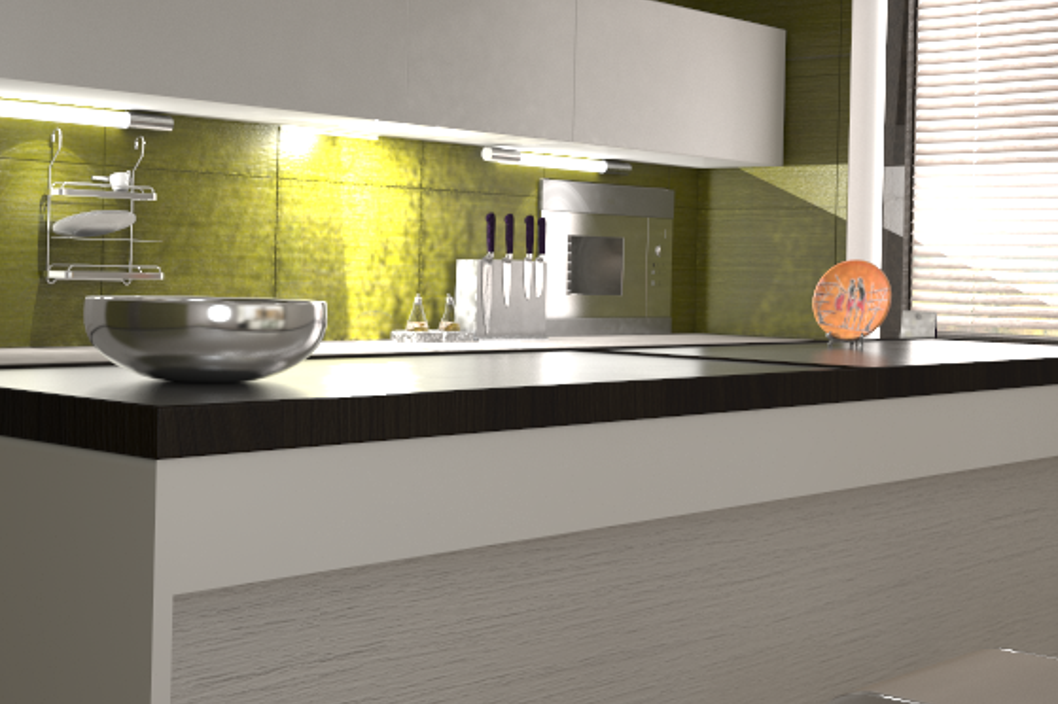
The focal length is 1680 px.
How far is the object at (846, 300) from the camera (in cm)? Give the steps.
Opposite edges: (851, 259), (851, 340)
True size ≈ 17.9 cm
Apparent size = 340 − 259 = 81 px
Distance from the camera = focal length × true size / apparent size = 1680 × 17.9 / 81 = 371.3 cm
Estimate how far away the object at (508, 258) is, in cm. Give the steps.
Opposite edges: (508, 212), (508, 303)
True size ≈ 25.1 cm
Apparent size = 303 − 212 = 91 px
Distance from the camera = focal length × true size / apparent size = 1680 × 25.1 / 91 = 463.4 cm
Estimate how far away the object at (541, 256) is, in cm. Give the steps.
Opposite edges: (541, 215), (540, 296)
True size ≈ 22.9 cm
Apparent size = √((541 − 540)² + (296 − 215)²) = 81 px
Distance from the camera = focal length × true size / apparent size = 1680 × 22.9 / 81 = 475.0 cm
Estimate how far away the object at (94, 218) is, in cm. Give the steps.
Opposite edges: (62, 219), (135, 219)
True size ≈ 16.3 cm
Apparent size = 135 − 62 = 73 px
Distance from the camera = focal length × true size / apparent size = 1680 × 16.3 / 73 = 375.1 cm
